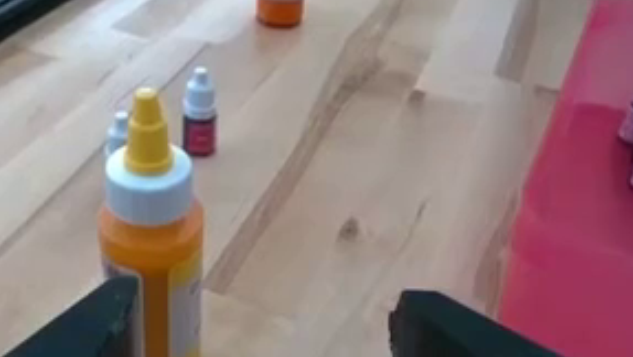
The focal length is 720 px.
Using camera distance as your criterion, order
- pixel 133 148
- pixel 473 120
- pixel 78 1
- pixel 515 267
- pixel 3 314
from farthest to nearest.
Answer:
pixel 78 1, pixel 473 120, pixel 515 267, pixel 3 314, pixel 133 148

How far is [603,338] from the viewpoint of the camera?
0.318 meters

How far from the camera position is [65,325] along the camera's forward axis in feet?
0.278

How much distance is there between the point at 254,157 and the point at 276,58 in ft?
0.402

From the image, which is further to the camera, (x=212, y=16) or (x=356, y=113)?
(x=212, y=16)

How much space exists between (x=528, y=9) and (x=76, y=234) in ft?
1.403

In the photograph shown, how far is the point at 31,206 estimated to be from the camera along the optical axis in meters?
0.344

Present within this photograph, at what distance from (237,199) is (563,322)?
0.528 feet

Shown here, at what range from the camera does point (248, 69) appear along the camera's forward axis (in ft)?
1.575

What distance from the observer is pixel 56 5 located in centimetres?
53.1

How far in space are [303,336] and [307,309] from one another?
1.6cm

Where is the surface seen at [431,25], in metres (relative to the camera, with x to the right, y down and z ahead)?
(0.085, -0.117, 0.567)

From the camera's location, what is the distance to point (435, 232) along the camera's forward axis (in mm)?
366

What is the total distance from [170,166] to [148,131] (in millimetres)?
15

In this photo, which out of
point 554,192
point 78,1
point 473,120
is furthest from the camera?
point 78,1

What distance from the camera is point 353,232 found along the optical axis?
14.10 inches

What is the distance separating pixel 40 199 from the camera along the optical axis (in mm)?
350

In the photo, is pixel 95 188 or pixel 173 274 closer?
pixel 173 274

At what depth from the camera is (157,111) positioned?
213 mm

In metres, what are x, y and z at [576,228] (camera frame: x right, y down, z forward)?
(0.128, 0.025, 0.378)

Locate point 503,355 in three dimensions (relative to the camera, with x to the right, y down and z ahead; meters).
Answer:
(0.020, 0.019, 0.081)

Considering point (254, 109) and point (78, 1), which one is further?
point (78, 1)

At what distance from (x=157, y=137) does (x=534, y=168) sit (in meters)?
0.255
